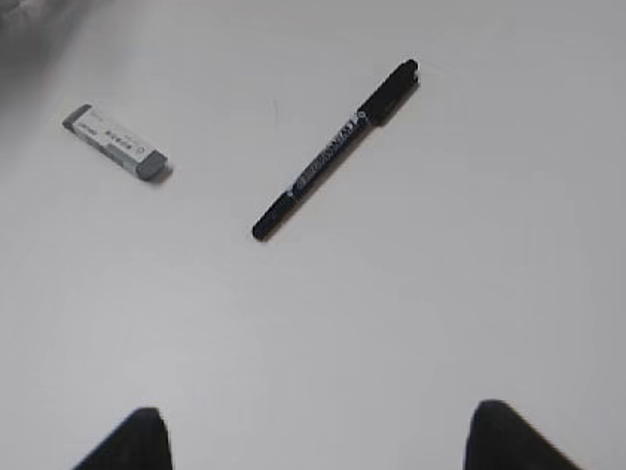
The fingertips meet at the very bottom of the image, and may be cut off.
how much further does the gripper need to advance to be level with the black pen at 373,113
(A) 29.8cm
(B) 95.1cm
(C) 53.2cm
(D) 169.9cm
A

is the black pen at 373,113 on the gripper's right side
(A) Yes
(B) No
A

